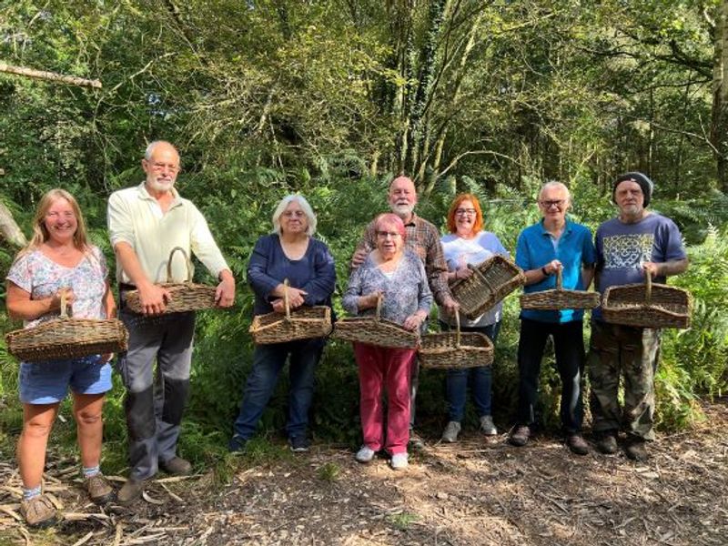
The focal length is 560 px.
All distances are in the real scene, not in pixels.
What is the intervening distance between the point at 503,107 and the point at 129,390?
899 centimetres

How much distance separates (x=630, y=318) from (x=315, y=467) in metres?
2.30

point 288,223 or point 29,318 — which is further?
point 288,223

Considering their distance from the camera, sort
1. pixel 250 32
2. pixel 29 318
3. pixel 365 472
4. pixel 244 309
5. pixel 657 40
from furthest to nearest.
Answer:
1. pixel 657 40
2. pixel 250 32
3. pixel 244 309
4. pixel 365 472
5. pixel 29 318

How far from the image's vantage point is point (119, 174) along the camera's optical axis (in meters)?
9.68

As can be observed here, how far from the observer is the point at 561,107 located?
34.3 feet

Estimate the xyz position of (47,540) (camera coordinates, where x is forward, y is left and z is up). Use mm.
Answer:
(3078, 1725, -1457)

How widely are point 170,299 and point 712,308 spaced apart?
4.46 m

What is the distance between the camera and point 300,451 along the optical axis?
4023mm

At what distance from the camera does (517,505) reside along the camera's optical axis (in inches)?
134

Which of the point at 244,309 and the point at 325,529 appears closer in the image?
the point at 325,529

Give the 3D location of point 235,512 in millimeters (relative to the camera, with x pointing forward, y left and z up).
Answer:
(3312, 756, -1407)

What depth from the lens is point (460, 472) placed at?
3.81m

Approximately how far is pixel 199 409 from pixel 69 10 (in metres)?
7.03

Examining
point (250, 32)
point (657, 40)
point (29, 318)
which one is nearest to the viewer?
point (29, 318)

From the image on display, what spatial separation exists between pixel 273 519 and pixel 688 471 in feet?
9.17

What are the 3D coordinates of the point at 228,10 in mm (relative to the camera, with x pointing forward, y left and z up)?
(8422, 2017, 3918)

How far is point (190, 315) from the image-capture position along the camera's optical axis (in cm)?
364

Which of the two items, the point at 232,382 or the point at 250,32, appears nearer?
the point at 232,382

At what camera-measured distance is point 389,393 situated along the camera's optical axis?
390cm

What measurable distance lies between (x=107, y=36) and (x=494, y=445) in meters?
8.82

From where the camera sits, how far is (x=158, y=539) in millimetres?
3080

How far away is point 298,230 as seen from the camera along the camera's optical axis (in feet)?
12.6
